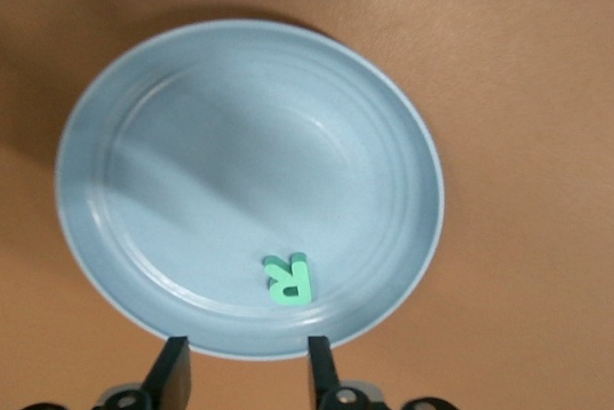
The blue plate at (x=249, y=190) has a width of 19 cm.
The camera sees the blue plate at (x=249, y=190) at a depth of 24 cm.
